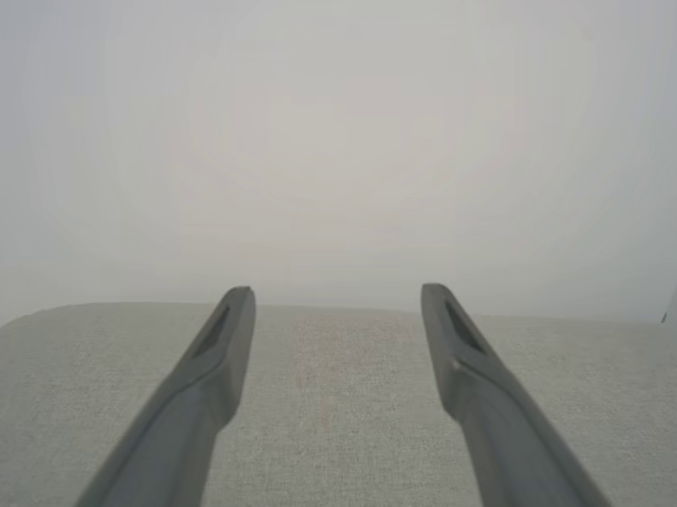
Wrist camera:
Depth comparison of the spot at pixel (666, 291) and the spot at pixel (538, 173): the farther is the spot at pixel (666, 291).
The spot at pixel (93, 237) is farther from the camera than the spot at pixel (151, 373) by 243 millimetres.
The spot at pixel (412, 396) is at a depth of 338 millimetres.
